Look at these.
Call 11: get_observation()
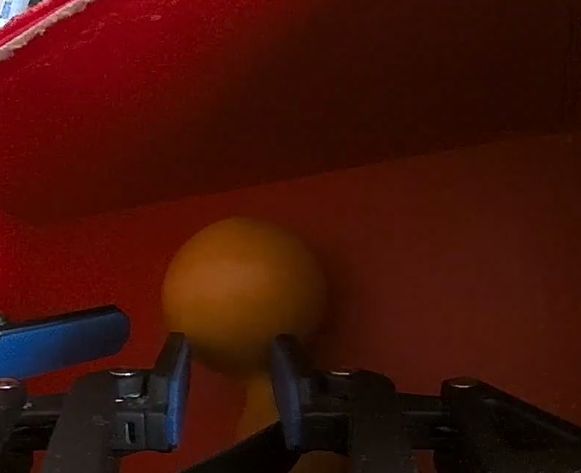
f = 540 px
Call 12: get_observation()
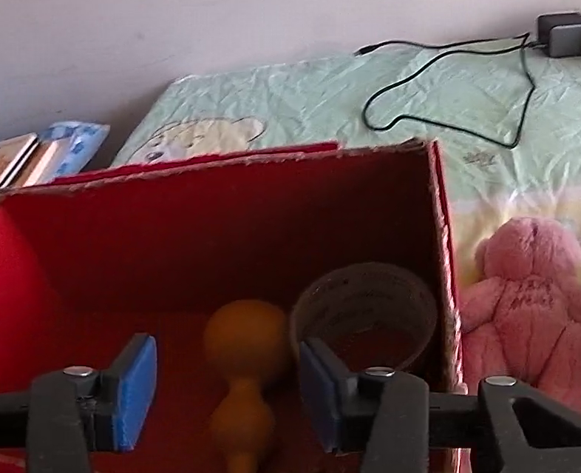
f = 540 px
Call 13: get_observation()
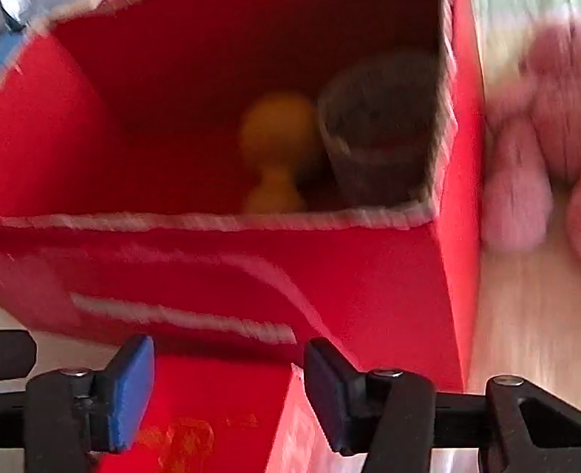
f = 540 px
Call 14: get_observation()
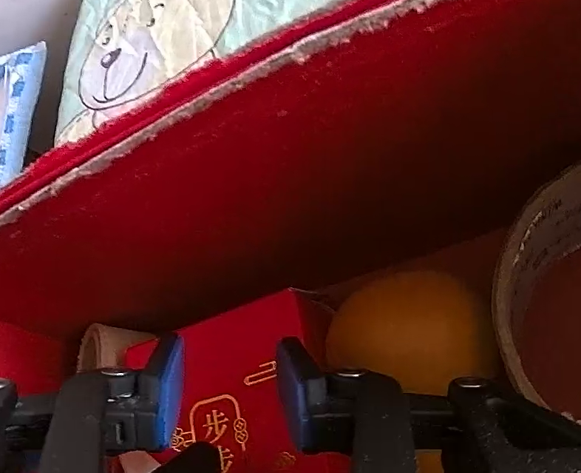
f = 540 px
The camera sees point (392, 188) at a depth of 7.7 inches.
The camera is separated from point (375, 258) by 9.5 inches.
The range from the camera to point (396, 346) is 7.1 inches.
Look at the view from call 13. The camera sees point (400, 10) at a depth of 11.4 inches.
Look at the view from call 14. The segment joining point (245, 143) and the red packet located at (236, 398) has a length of 3.4 inches.
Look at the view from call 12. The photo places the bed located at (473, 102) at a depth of 20.7 inches.
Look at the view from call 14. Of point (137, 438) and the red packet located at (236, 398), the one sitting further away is the red packet located at (236, 398).
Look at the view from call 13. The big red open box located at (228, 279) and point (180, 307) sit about 1.7 inches from each other.
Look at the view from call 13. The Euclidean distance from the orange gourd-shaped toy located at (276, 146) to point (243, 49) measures 3.0 inches.
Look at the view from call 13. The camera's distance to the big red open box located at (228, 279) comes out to 7.5 inches.
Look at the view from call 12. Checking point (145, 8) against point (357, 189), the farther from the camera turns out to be point (145, 8).
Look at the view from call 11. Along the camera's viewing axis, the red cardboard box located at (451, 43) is 5.6 inches out.
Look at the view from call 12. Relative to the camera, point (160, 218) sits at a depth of 13.2 inches.
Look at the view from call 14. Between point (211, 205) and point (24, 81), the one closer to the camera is point (211, 205).
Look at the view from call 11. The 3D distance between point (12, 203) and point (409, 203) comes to 7.7 inches.
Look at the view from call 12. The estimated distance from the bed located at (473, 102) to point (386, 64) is 5.4 inches.
